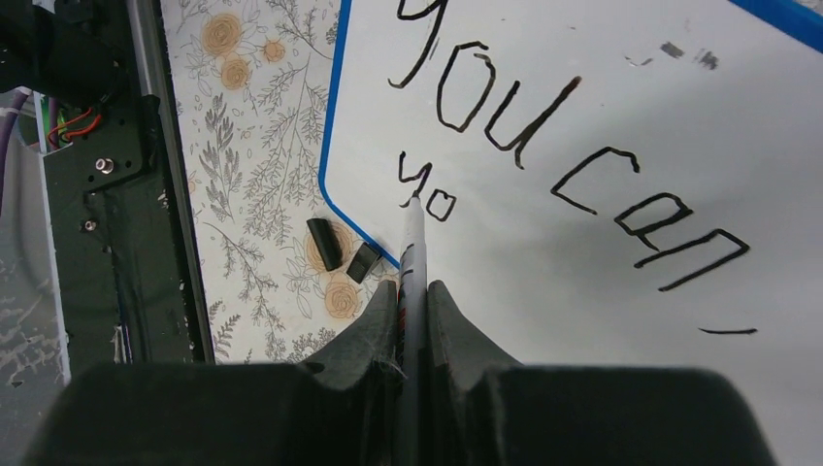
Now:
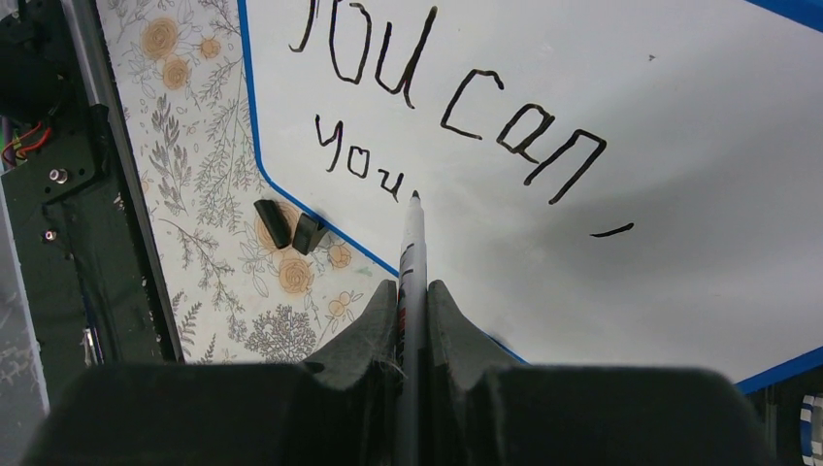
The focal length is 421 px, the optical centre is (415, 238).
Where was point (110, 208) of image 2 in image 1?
[153, 204]
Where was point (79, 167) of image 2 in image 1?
[125, 159]
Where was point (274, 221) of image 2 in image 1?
[325, 241]
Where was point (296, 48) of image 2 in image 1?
[396, 83]
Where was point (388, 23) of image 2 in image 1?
[516, 82]
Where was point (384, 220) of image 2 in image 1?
[455, 265]
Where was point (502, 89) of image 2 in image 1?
[636, 171]
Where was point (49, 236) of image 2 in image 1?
[89, 226]
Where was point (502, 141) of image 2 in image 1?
[620, 219]
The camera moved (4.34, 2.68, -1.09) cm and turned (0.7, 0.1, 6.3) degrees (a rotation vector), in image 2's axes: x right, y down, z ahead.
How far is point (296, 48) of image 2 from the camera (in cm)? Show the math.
Match in image 1: (396, 83)
Lens distortion: small
With the camera's turn undone = (396, 83) rotated by (-0.7, -0.1, -6.3) degrees = (379, 92)
Shift in x = 379 - 296 = 83 px
Pixels from centre = 379 - 415 = -36 px
Depth = (focal length * move right - pixels from centre * move ahead) / shift = (421 * 4.34 - (-36) * (-1.09)) / 83 = (1827.14 - 39.24) / 83 = 1787.9 / 83 = 21.5 cm
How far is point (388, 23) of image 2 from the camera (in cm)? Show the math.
Match in image 1: (516, 82)
Lens distortion: small
With the camera's turn undone = (516, 82) rotated by (-0.7, -0.1, -6.3) degrees = (497, 78)
Shift in x = 497 - 388 = 109 px
Pixels from centre = 497 - 415 = 82 px
Depth = (focal length * move right - pixels from centre * move ahead) / shift = (421 * 4.34 - 82 * (-1.09)) / 109 = (1827.14 - (-89.38)) / 109 = 1916.52 / 109 = 17.6 cm
